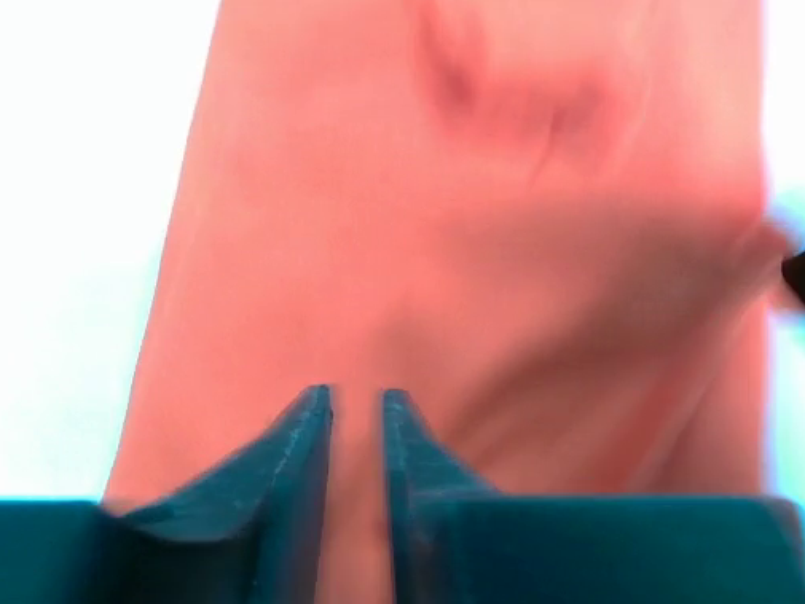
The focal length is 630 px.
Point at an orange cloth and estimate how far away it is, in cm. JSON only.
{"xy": [471, 190], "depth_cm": 21.9}
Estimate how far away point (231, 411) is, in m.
0.194
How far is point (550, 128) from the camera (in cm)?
23.1
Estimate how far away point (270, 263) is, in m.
0.205
